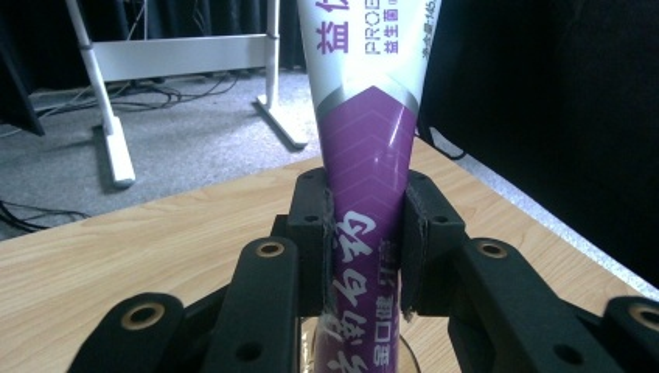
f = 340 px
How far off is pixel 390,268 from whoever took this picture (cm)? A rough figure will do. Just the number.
9

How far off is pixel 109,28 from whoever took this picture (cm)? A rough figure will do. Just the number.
156

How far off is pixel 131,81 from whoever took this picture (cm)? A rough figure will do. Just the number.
177

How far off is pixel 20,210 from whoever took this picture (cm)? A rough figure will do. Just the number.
112

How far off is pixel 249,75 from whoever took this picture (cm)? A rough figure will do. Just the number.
219

